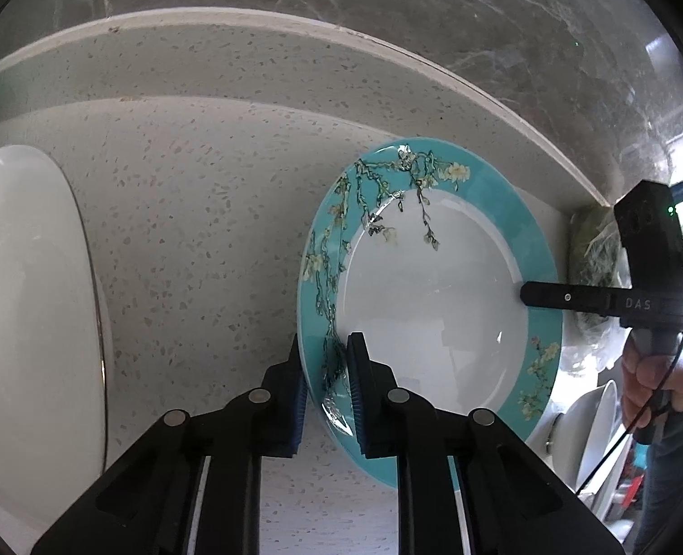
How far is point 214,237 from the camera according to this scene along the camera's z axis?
5.62 inches

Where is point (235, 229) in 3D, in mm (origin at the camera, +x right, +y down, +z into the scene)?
(-60, -27, 149)

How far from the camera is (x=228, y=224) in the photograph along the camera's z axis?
0.482 feet

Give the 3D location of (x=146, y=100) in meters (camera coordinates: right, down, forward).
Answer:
(-0.138, -0.126, 0.132)

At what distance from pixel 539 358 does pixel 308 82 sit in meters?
0.27

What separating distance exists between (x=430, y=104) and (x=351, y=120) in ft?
0.21

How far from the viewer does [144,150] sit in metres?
0.13

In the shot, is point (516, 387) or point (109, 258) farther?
point (516, 387)

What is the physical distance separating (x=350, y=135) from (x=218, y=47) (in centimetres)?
11.6

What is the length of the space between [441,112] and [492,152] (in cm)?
7.7

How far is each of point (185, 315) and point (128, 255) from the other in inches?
1.91

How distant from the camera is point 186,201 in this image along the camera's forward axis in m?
0.14

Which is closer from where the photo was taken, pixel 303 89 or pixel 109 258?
pixel 109 258

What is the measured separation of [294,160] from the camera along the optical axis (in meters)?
0.17

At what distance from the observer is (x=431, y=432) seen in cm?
6.1

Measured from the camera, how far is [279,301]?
0.501 ft

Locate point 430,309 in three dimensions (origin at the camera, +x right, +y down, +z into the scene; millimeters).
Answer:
(58, 20, 174)

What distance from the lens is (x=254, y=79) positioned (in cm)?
14.4

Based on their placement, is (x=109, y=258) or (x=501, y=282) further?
(x=501, y=282)

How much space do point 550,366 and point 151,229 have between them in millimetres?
301

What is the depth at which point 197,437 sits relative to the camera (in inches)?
2.39
